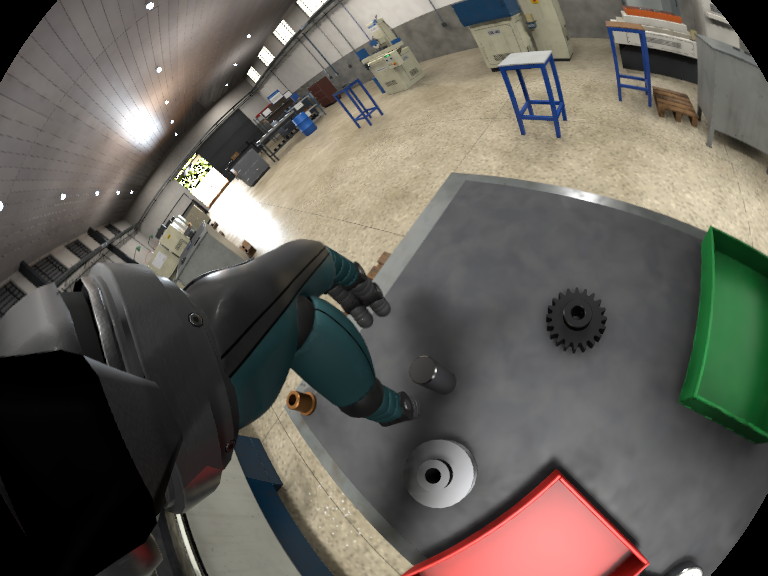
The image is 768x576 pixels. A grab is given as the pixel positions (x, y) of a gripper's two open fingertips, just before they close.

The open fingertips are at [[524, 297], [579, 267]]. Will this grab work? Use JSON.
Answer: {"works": false, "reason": "misses"}

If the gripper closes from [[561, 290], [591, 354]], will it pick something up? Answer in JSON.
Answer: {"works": true}

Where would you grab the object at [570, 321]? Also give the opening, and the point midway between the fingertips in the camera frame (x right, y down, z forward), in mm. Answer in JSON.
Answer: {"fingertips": [[540, 311], [610, 331]], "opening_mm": 90, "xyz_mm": [215, 37, 238]}

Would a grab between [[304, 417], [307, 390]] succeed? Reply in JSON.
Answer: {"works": true}

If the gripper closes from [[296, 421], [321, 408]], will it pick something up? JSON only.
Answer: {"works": false, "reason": "slips"}

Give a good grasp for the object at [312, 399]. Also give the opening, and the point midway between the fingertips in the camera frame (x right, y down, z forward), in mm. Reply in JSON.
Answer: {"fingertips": [[302, 419], [309, 388]], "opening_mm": 54, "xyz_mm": [-125, 186, 381]}

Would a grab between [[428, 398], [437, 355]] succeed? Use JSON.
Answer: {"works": true}

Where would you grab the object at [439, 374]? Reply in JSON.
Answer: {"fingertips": [[422, 396], [446, 356]]}

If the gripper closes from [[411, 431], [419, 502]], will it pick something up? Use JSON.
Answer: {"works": false, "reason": "slips"}

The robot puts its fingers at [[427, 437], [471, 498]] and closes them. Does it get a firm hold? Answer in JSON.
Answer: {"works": true}

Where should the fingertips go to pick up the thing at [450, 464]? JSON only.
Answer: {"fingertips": [[428, 437], [453, 507]]}

